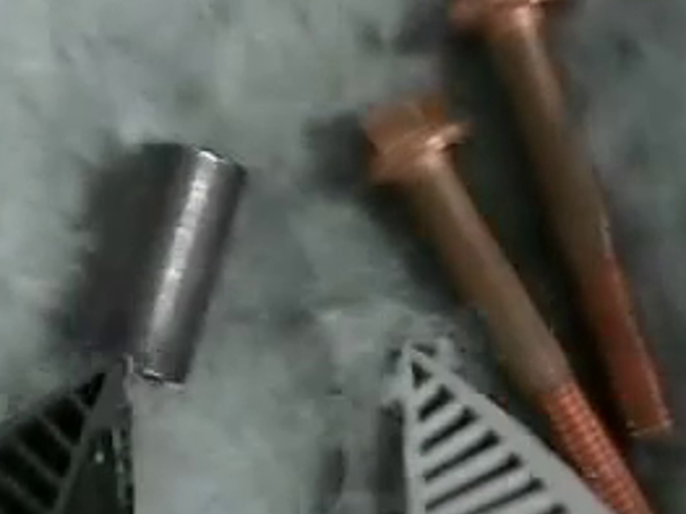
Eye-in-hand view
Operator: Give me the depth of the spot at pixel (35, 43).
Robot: Approx. 20.1 cm
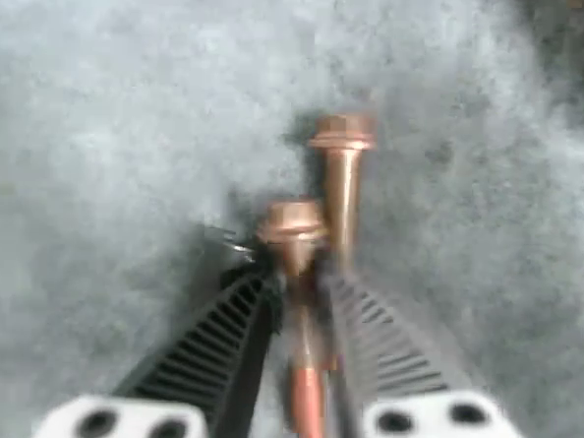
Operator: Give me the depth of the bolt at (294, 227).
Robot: Approx. 11.1 cm
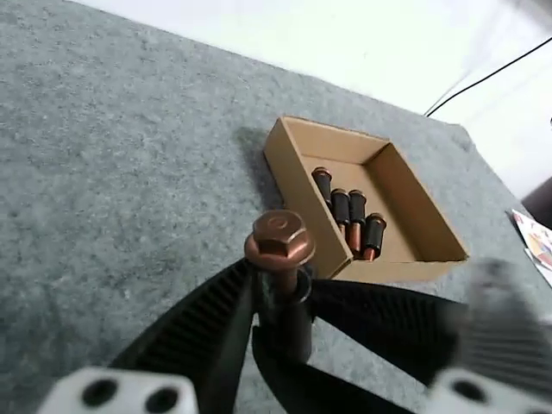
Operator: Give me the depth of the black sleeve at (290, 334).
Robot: Approx. 13.0 cm
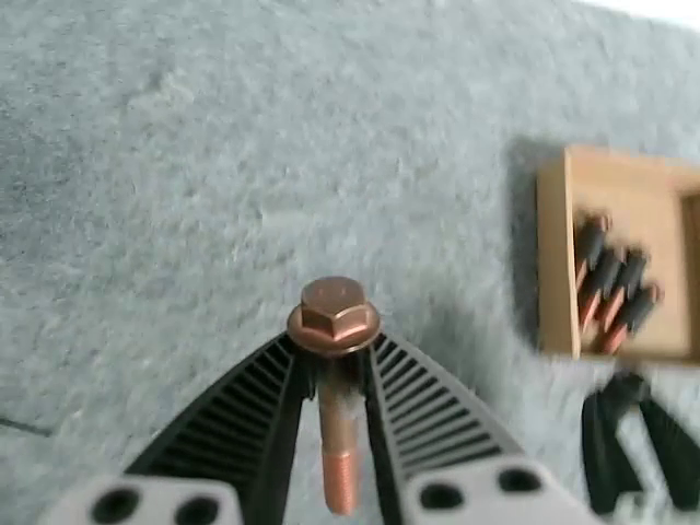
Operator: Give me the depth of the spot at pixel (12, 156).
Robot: Approx. 32.2 cm
